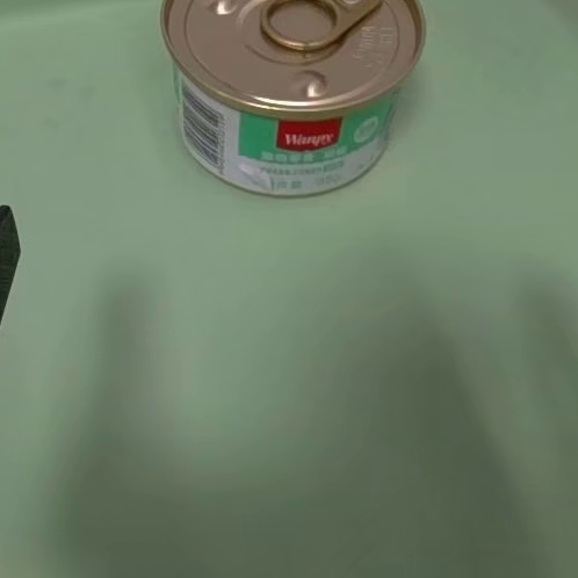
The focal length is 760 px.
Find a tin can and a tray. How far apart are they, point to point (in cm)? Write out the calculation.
Tin can: at (295, 27), depth ≈ 19.4 cm
Tray: at (316, 464), depth ≈ 16.6 cm
Difference in the image plane ≈ 10.5 cm
Depth difference = 19.4 − 16.6 = 2.8 cm
Distance = √(difference in the image plane² + depth difference²) = √(10.5² + 2.8²) = 10.9 cm
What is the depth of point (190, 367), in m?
0.18
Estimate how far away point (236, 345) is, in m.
0.18
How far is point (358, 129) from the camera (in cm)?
18.7
